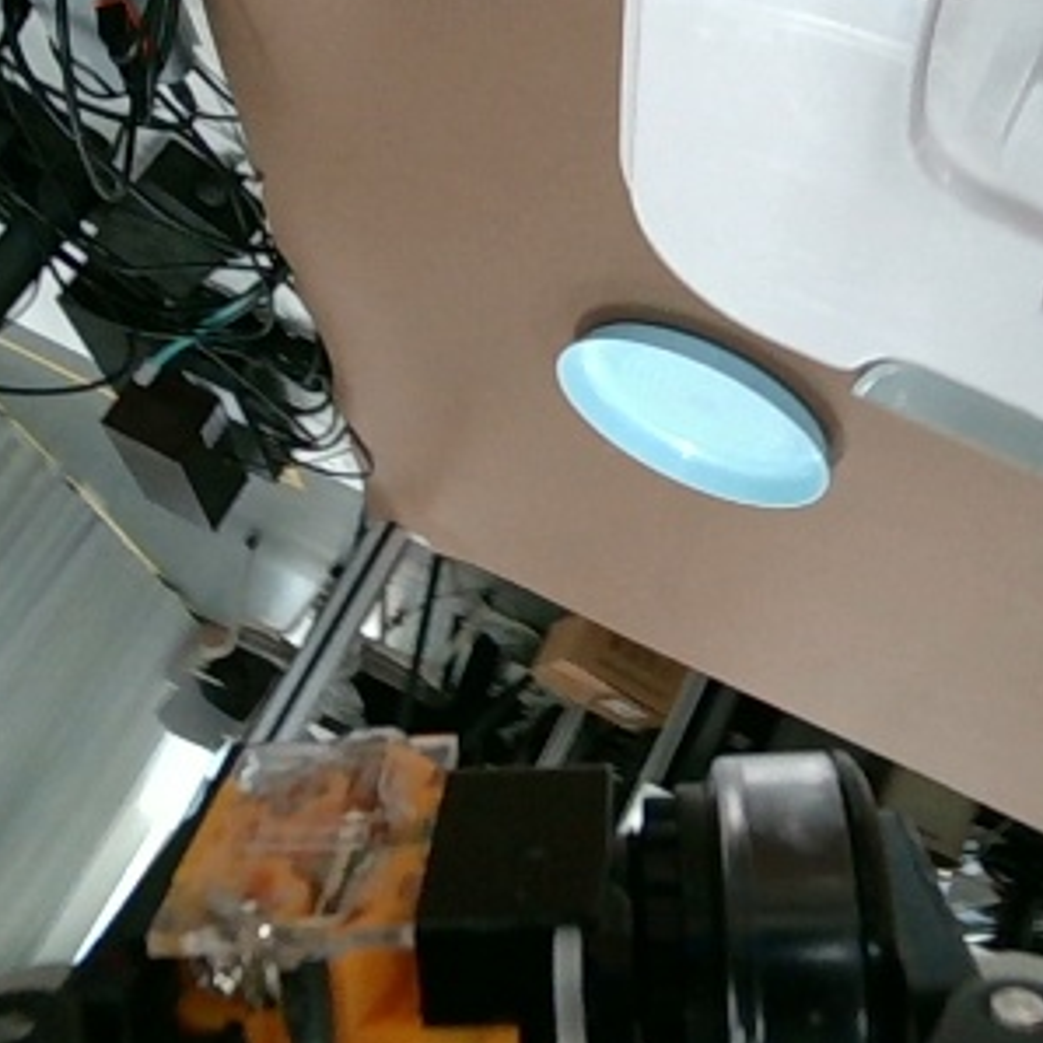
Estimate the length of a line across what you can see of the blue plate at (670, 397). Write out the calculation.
Real span ≈ 18.3 cm
Edge pixels: (568, 349), (828, 479)
Span in the image = √((828 - 568)² + (479 - 349)²) = 291 px
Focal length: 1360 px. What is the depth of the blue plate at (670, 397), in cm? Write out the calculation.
Distance from the camera = focal length · real span / span in the image = 1360 · 18.3 / 291 = 85.5 cm
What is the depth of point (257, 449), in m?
1.322
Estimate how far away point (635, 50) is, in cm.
34.4
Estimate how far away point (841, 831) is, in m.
0.127
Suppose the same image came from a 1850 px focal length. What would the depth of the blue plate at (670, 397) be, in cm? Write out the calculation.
Distance from the camera = focal length · real span / span in the image = 1850 · 18.3 / 291 = 116.3 cm
